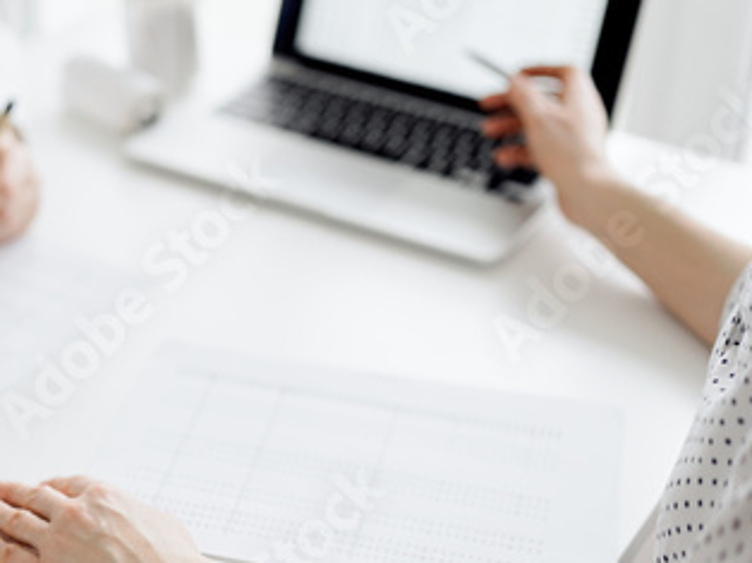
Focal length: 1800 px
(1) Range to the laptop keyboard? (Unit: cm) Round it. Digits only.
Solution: 142
